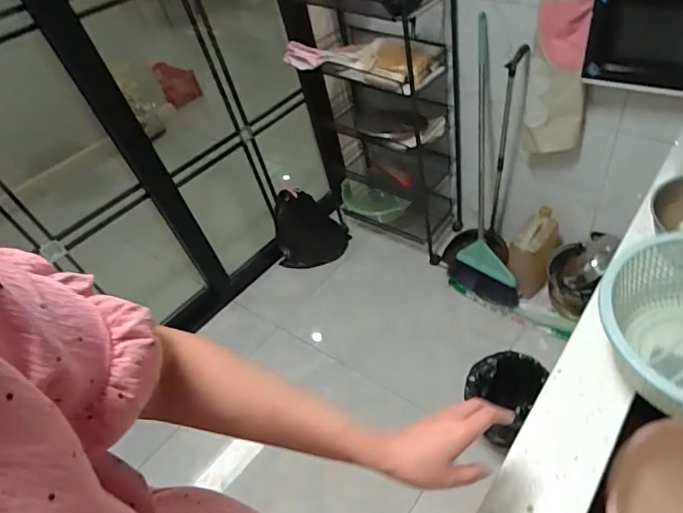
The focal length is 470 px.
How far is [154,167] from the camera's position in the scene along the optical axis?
1.60 metres

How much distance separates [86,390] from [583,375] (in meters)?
0.61

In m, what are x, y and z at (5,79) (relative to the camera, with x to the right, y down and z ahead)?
(-1.027, -0.544, 1.752)

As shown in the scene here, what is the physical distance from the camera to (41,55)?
55.42 inches

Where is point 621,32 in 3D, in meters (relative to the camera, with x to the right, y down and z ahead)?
(0.691, -0.547, 1.098)

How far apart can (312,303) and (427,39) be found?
1.02 m

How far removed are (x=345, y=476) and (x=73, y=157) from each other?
5.992 ft

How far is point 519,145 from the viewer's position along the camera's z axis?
59.86 inches

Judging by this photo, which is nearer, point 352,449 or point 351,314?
point 352,449

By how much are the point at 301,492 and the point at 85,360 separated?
1160mm

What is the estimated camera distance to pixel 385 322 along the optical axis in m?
1.76

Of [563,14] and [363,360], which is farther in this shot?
[363,360]

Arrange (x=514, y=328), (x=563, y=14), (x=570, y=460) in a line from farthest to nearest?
(x=514, y=328) → (x=563, y=14) → (x=570, y=460)

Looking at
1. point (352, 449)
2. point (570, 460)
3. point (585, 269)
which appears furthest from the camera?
point (585, 269)

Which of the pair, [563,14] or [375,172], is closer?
[563,14]

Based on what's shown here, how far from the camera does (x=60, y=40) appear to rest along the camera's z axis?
1.37 meters

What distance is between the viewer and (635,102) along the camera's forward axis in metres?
1.20

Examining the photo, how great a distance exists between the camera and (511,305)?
1667 mm

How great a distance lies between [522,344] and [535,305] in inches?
7.12

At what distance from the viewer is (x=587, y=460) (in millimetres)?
555

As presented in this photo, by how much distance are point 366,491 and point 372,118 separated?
4.308ft

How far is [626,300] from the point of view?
67.6cm

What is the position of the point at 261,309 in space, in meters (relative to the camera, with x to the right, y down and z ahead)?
(-0.285, 0.211, 1.868)
